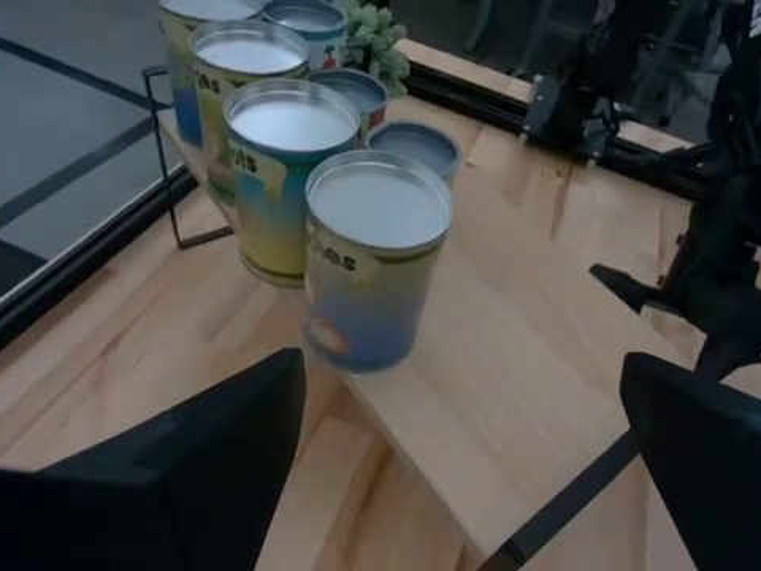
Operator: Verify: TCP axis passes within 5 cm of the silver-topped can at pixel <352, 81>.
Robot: No.
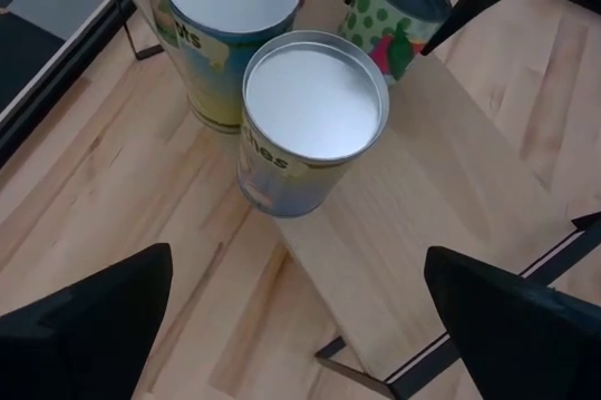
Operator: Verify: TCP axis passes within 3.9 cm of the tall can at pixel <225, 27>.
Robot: No.
